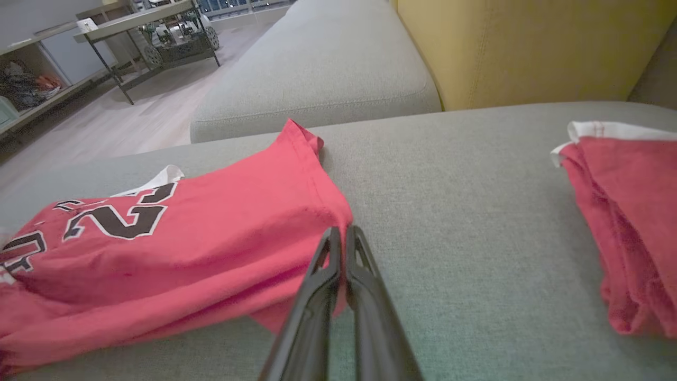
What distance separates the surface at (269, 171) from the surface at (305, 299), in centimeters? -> 18.5 cm
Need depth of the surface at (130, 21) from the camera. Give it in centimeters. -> 156.6 cm
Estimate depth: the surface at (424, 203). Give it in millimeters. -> 227 mm
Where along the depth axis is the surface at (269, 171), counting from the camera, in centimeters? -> 23.6 cm
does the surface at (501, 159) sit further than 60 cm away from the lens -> No
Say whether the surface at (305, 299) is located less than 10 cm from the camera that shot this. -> Yes
